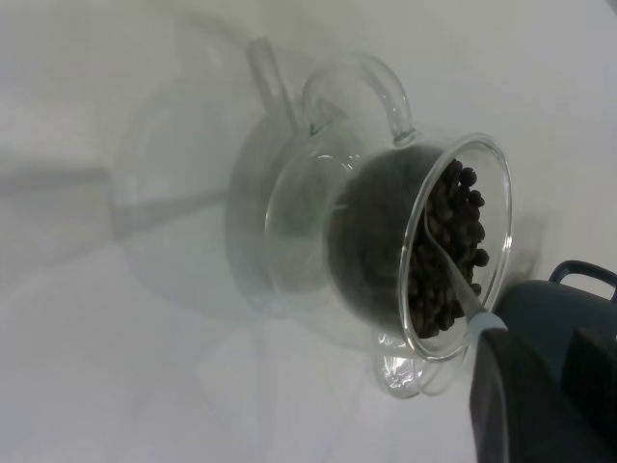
<question>Could you figure out which of pixel (224, 32) and pixel (435, 394) is farther away?</question>
<answer>pixel (435, 394)</answer>
<question>Tell me the distance between the camera and pixel (183, 40). In millimetres, please.</question>
<answer>213</answer>
<question>Less than 200 millimeters between the lens and pixel (427, 90)?</question>
<answer>Nope.</answer>
<question>Pick the farther one: pixel (420, 334) or pixel (593, 298).</question>
<answer>pixel (593, 298)</answer>
<question>Looking at this photo, what's the depth of pixel (529, 67) in millimetres?</question>
<answer>446</answer>
<question>Report the point-to-point distance between pixel (427, 90) and pixel (435, 394). In millimetres, please.</question>
<answer>216</answer>
